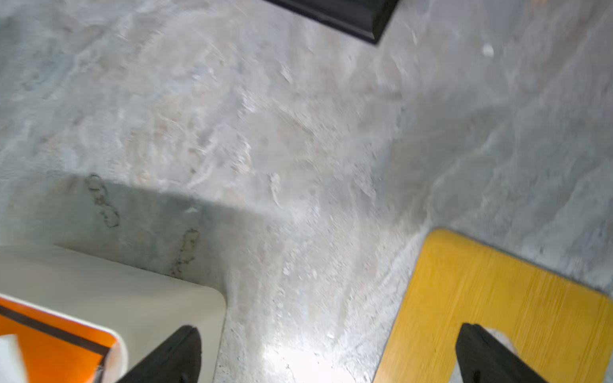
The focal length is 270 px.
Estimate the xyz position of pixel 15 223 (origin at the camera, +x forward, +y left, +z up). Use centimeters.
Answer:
(29.0, 29.0, -2.9)

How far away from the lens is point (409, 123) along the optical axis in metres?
0.20

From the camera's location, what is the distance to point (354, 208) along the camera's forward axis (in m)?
0.21

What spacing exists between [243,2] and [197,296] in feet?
0.78

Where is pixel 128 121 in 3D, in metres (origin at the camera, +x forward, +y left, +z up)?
(0.267, 0.169, 0.062)

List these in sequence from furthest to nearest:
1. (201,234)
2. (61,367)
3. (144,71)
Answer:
(144,71)
(201,234)
(61,367)

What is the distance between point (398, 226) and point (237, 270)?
0.445 feet

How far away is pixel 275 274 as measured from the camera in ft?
0.73

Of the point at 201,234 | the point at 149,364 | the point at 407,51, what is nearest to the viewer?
the point at 149,364

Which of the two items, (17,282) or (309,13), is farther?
(309,13)

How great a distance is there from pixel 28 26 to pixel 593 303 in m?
0.56

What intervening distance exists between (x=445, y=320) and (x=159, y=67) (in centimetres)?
31.8

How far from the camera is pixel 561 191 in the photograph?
178 millimetres

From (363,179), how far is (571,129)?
152mm

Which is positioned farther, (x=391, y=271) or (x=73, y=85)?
(x=73, y=85)

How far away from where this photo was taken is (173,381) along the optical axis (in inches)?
3.48

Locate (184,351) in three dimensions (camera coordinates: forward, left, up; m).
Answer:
(0.093, 0.040, -0.050)

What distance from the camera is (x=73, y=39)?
29.0 centimetres

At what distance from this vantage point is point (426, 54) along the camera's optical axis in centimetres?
20.5

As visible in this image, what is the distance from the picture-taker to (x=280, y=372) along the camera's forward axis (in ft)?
0.70

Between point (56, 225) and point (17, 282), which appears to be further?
point (56, 225)

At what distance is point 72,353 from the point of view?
162mm

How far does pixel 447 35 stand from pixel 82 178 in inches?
13.82
